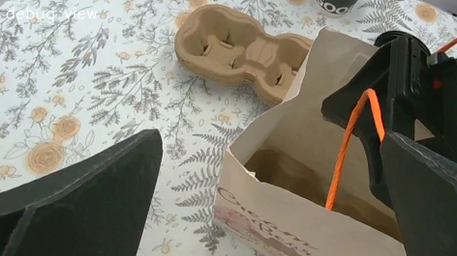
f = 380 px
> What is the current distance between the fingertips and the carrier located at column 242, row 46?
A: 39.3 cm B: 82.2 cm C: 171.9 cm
A
